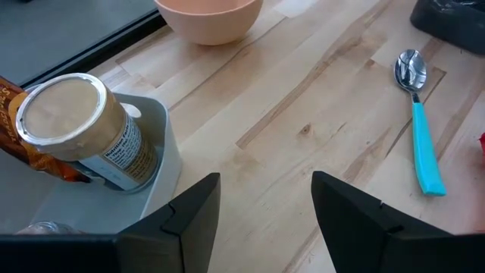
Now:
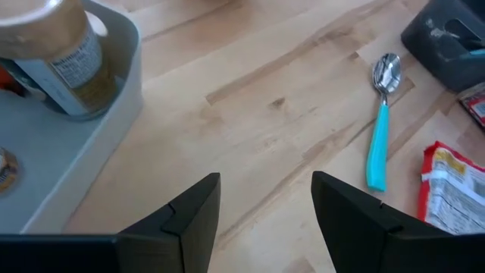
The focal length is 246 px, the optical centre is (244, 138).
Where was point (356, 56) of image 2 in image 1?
[372, 63]
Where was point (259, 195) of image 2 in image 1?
[309, 226]
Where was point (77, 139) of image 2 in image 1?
[135, 210]
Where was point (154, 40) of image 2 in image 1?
[180, 105]
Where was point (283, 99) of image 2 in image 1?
[309, 126]
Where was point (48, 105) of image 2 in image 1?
[108, 186]
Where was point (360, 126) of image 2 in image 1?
[397, 130]
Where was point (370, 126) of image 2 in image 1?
[408, 127]
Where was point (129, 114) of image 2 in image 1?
[172, 178]
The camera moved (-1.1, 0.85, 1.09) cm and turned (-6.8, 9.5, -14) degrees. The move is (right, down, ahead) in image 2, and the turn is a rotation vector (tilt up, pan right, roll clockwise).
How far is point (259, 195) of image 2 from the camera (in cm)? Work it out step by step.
In image 1: (309, 226)
Lens distortion: small
Without the rotation = (309, 226) rotated by (6.8, -9.5, 14) degrees = (247, 200)
Disparity in x = 247 − 259 = -12 px
Pixels from centre = 247 − 244 = 3 px
Depth = (focal length × move right − pixels from centre × move ahead) ÷ disparity = (246 × (-1.1) − 3 × 1.09) ÷ (-12) = (-270.6 − 3.27) ÷ (-12) = -273.87 ÷ (-12) = 22.8 cm
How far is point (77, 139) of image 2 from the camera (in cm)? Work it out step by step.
In image 1: (135, 210)
Lens distortion: small
Without the rotation = (135, 210) rotated by (6.8, -9.5, 14) degrees = (73, 149)
Disparity in y = 149 − 139 = 10 px
Pixels from centre = 149 − 138 = 11 px
Depth = (focal length × move down − pixels from centre × move ahead) ÷ disparity = (246 × 0.85 − 11 × 1.09) ÷ 10 = (209.1 − 11.99) ÷ 10 = 197.11 ÷ 10 = 19.7 cm
